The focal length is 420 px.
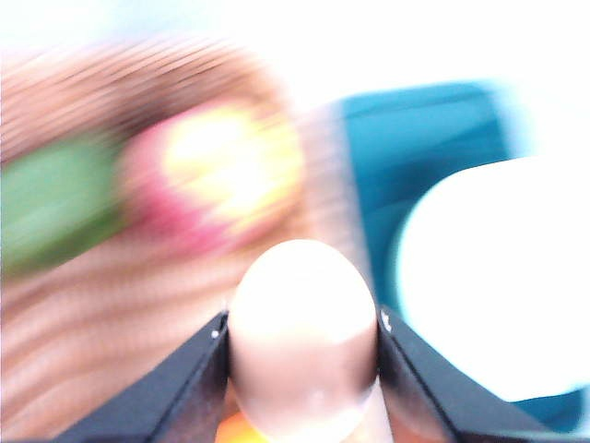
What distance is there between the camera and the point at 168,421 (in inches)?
2.91

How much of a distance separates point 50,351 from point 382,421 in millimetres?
192

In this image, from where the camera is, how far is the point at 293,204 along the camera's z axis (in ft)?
0.72

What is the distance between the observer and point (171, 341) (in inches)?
9.40

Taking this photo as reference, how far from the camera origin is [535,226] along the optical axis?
11.30 inches

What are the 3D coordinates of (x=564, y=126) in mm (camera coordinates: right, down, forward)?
(220, -80, 360)

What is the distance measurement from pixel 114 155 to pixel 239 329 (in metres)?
0.16

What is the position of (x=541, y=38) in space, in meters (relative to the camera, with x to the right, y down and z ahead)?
(0.208, -0.162, 0.372)

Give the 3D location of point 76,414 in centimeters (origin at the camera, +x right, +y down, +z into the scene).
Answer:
(-12.0, 10.1, 22.0)

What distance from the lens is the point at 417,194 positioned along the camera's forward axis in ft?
1.01

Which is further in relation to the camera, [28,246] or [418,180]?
[418,180]

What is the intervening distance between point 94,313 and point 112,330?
14mm

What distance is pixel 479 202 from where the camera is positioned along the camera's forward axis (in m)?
0.28

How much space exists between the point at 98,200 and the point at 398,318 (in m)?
0.16

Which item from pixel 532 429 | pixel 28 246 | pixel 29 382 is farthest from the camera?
pixel 29 382

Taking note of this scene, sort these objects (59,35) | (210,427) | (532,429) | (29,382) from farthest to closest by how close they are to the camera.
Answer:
(59,35) > (29,382) > (210,427) > (532,429)

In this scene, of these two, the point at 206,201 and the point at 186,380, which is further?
the point at 206,201

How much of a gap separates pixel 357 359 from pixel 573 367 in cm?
21.3

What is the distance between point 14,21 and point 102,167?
0.433 ft

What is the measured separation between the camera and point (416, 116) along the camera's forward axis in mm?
320

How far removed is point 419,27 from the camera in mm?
339

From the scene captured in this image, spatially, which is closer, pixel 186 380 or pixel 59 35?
pixel 186 380

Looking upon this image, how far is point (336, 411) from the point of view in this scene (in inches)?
4.17
